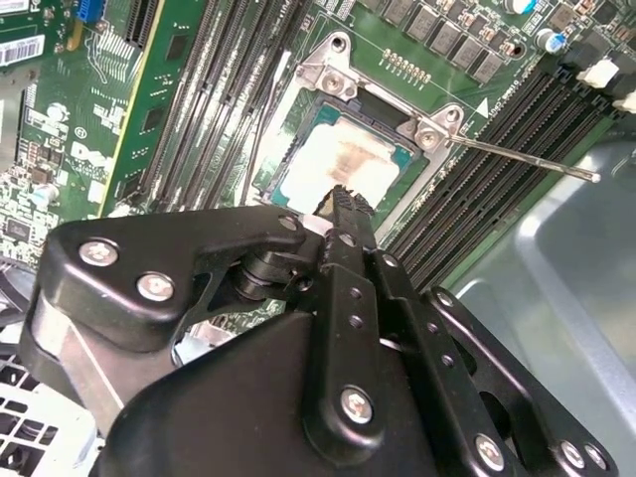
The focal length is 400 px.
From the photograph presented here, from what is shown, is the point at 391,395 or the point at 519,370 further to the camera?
the point at 519,370

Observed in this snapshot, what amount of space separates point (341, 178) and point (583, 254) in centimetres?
10.5

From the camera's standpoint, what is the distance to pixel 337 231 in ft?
0.418

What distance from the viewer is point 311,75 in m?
0.156

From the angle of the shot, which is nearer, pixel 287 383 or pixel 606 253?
pixel 287 383

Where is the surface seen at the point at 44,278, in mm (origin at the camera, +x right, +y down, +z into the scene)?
(-46, 7, 66)

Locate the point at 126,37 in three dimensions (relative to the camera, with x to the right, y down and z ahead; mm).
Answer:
(-70, -73, 143)

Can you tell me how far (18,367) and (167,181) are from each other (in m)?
0.170

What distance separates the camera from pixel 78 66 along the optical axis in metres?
0.159

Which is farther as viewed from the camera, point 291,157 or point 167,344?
point 291,157

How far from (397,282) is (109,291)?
0.079m

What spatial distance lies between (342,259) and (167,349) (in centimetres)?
5.4

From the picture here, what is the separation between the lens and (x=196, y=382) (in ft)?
0.194

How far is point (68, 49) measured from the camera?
144 millimetres

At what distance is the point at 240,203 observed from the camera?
0.190 metres

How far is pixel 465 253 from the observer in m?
0.204

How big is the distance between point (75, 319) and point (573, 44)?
0.590 ft

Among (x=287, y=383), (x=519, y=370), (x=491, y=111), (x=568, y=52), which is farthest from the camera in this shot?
(x=491, y=111)

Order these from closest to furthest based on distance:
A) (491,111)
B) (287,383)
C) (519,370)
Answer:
(287,383), (519,370), (491,111)

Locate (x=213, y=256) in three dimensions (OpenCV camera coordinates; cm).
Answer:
(-2.3, 0.5, 9.0)

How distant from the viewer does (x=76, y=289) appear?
0.063 metres

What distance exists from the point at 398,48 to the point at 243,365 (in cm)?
13.5

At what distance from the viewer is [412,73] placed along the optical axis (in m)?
0.156
